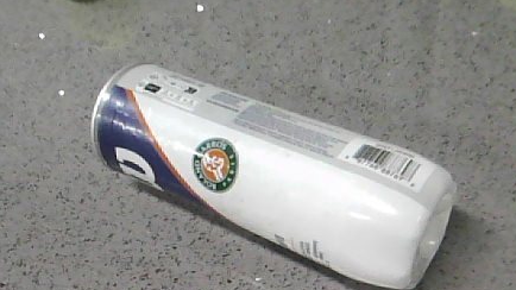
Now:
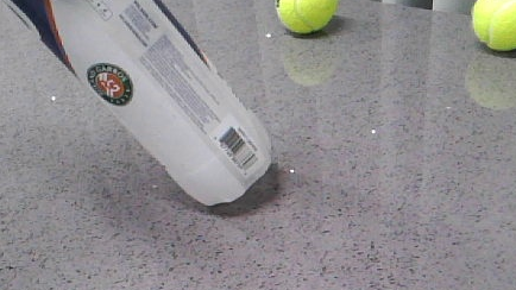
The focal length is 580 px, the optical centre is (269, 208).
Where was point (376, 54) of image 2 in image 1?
out of view
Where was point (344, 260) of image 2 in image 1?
hidden
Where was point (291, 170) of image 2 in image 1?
hidden
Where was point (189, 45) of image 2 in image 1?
moved
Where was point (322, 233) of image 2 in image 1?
hidden
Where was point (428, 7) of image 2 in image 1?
out of view
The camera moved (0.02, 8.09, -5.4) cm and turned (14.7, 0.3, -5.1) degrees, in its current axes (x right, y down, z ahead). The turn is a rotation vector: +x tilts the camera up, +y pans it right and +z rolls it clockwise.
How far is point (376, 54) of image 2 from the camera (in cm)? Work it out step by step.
In image 1: out of view, so can't triangulate
Depth by eye ≈ 57.0 cm
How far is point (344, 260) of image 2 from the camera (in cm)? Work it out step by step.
In image 1: hidden, so can't triangulate
Depth by eye ≈ 35.6 cm
